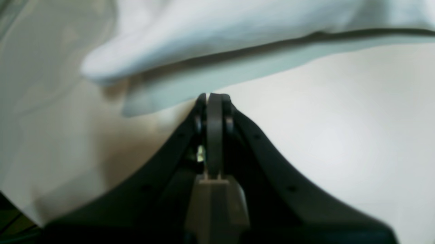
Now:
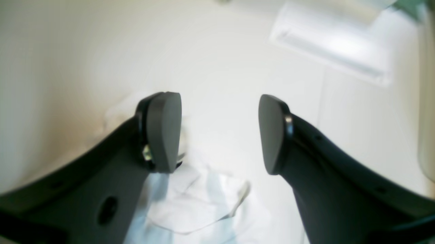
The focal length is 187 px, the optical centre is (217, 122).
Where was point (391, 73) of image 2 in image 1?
out of view
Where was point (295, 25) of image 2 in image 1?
out of view
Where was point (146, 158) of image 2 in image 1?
on the gripper
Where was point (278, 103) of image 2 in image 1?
on the gripper
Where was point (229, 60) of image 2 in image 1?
out of view
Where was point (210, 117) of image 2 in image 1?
out of view
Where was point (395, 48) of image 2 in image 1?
out of view
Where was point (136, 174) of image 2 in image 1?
on the gripper
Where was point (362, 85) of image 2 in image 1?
out of view
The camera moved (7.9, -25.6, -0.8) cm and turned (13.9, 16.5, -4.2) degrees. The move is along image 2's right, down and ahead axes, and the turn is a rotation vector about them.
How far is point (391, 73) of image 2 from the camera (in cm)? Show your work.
In image 1: out of view, so can't triangulate
Depth by eye ≈ 34.6 cm
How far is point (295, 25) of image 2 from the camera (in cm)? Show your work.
In image 1: out of view, so can't triangulate
Depth by eye ≈ 34.7 cm
